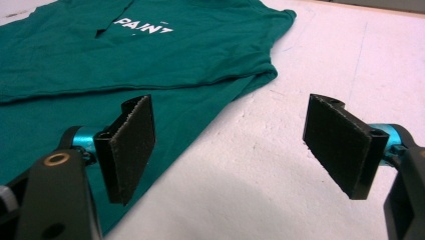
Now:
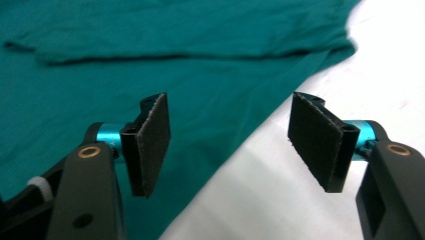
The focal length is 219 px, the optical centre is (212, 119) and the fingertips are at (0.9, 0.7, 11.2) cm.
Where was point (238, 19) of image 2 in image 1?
[179, 53]
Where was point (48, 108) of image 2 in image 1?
out of view
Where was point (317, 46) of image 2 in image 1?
[243, 72]
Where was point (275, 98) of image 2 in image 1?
[202, 120]
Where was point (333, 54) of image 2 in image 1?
[257, 78]
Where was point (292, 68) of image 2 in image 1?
[219, 93]
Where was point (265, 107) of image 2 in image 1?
[193, 128]
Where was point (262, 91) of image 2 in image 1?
[191, 114]
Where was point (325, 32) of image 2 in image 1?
[250, 60]
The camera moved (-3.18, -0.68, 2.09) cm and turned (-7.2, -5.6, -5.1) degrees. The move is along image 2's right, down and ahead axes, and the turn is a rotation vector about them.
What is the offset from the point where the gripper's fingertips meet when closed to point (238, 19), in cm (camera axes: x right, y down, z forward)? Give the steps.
Match in image 1: (179, 53)
Lens distortion: small
With the camera's turn undone = (179, 53) rotated by (7.2, 5.6, 5.1) degrees = (207, 21)
Parallax in x = 207 - 238 = -31 px
Pixels from centre = 207 - 212 = -5 px
Depth = (focal length * move right - pixels from centre * move ahead) / parallax = (219 * (-3.18) - (-5) * 2.09) / (-31) = (-696.42 - (-10.45)) / (-31) = -685.97 / (-31) = 22.1 cm
Right of the camera = (x - centre x) * depth / focal length = (238 - 212) * 22.1 / 219 = 2.6 cm
Down from the camera = (y - centre y) * depth / focal length = (19 - 119) * 22.1 / 219 = -10.1 cm
Offset = (right, down, depth) - fingertips = (2.6, -10.1, 22.1) - (0.9, 0.7, 11.2) = (1.7, -10.8, 10.9) cm
Between the fingers? no
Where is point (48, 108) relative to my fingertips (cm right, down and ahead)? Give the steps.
Match in image 1: out of view, so can't triangulate
Estimated depth: about 15.7 cm
Right of the camera = (x - centre x) * depth / focal length = (48 - 212) * 15.7 / 219 = -11.8 cm
Down from the camera = (y - centre y) * depth / focal length = (108 - 119) * 15.7 / 219 = -0.8 cm
Offset = (right, down, depth) - fingertips = (-11.8, -0.8, 15.7) - (0.9, 0.7, 11.2) = (-12.7, -1.5, 4.5) cm
Between the fingers? no
